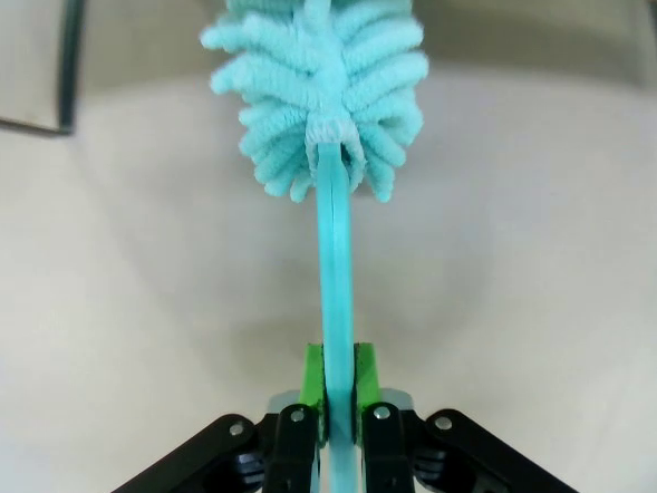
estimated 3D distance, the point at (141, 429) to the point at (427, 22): 29.2 cm.
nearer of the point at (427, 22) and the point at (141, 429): The point at (427, 22).
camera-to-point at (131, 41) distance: 18.3 cm.
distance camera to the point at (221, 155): 19.4 cm.
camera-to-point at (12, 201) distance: 19.2 cm.
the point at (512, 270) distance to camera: 20.8 cm.
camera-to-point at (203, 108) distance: 19.0 cm.
